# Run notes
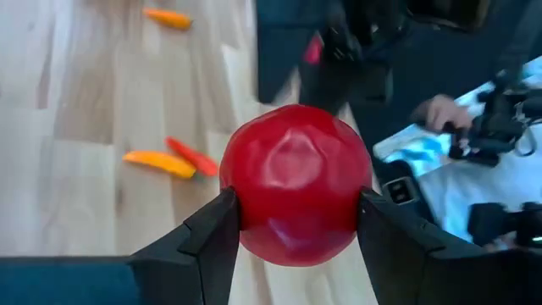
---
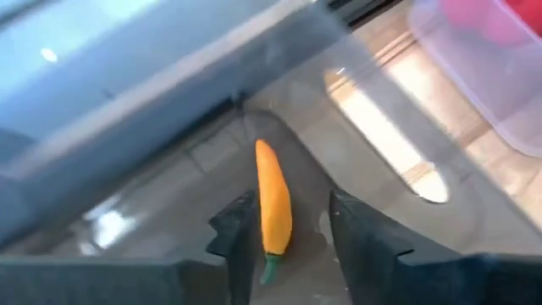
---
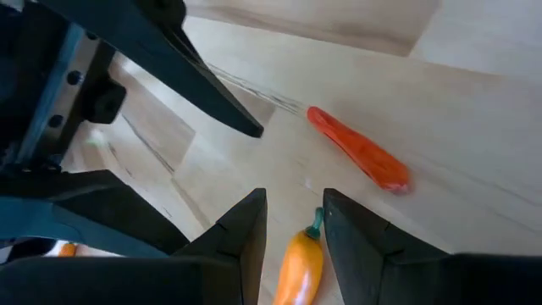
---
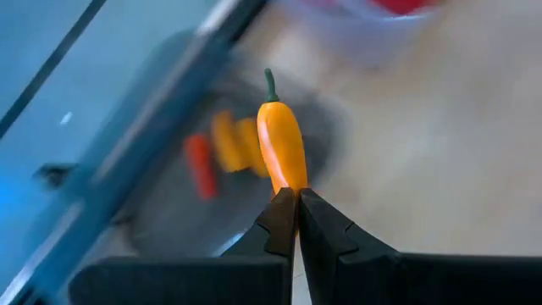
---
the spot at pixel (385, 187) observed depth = 9 in
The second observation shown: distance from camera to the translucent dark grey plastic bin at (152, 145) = 6 in
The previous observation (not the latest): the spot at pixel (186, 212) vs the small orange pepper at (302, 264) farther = The spot at pixel (186, 212)
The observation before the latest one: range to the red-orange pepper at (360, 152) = 4 in
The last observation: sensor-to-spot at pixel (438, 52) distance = 9 in
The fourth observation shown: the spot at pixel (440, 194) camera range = 8 in
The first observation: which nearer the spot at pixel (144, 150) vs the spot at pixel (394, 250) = The spot at pixel (394, 250)
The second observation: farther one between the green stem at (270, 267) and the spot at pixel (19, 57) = The spot at pixel (19, 57)
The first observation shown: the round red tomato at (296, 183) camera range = 4 in
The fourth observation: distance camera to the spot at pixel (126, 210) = 10 in
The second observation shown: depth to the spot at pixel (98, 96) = 6 in
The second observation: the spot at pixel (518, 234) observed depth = 5 in
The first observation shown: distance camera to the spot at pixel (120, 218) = 8 in
